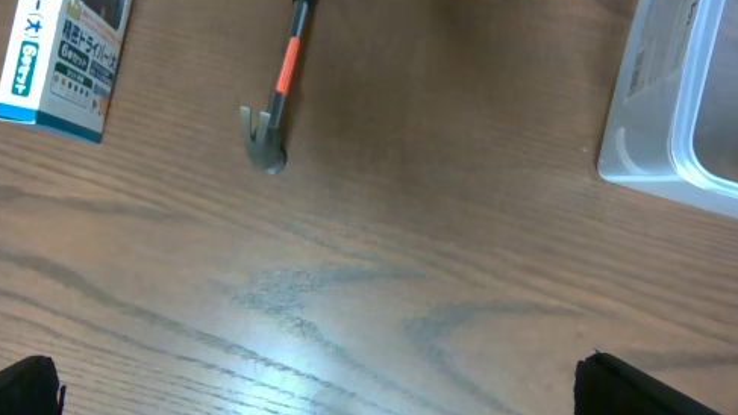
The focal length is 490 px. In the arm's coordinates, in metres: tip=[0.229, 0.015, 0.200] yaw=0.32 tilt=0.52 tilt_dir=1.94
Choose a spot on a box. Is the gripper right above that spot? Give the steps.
Box: at (58, 81)
Going straight down, the gripper lands at: (338, 280)
Gap right in the image ≈ -0.145 m
Gap up in the image ≈ 0.105 m
Image right, in the arm's axes = (cos(yaw), sin(yaw)) = (cos(0.32), sin(0.32)) = (0.949, 0.315)
Image up, in the arm's axes = (-sin(yaw), cos(yaw)) = (-0.315, 0.949)
Move = gap right × image right + gap up × image up = -0.145 × (0.949, 0.315) + 0.105 × (-0.315, 0.949) = (-0.171, 0.054) m
New position = tip + move = (0.229, 0.015) + (-0.171, 0.054) = (0.058, 0.069) m
Length of the move = √((-0.171)² + 0.054²) = 0.179 m
Lined up (within 0.02 m)? 0.179 ≥ 0.02, so no
